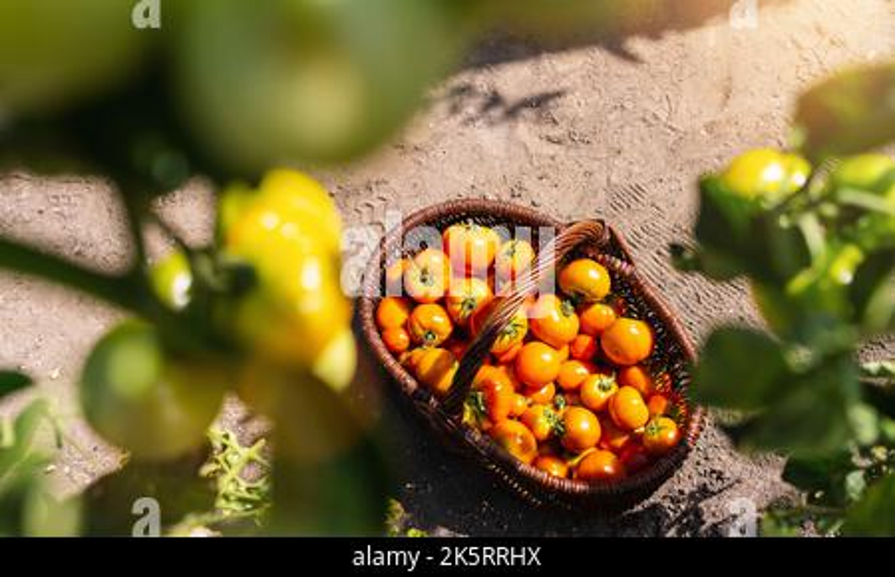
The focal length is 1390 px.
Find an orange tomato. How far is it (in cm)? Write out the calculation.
Pixel: (470, 247)
Edges: (442, 239), (496, 253)
Size in pixels = √((496 − 442)² + (253 − 239)²) = 56 px
True size ≈ 6.5 cm
Distance = focal length × true size / size in pixels = 1390 × 6.5 / 56 = 161.3 cm
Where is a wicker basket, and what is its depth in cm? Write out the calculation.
Pixel: (480, 349)
Edges: (408, 217), (663, 480)
Size in pixels = √((663 − 408)² + (480 − 217)²) = 366 px
True size ≈ 40.8 cm
Distance = focal length × true size / size in pixels = 1390 × 40.8 / 366 = 155.0 cm
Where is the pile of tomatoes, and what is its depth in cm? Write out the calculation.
Pixel: (536, 359)
Edges: (396, 263), (675, 446)
Size in pixels = √((675 − 396)² + (446 − 263)²) = 334 px
True size ≈ 38.6 cm
Distance = focal length × true size / size in pixels = 1390 × 38.6 / 334 = 160.6 cm
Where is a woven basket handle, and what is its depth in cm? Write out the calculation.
Pixel: (514, 305)
Edges: (442, 406), (585, 221)
Size in pixels = √((585 − 442)² + (406 − 221)²) = 234 px
True size ≈ 24.6 cm
Distance = focal length × true size / size in pixels = 1390 × 24.6 / 234 = 146.1 cm
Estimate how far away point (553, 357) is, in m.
1.587
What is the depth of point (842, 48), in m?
1.978
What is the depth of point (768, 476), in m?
1.663
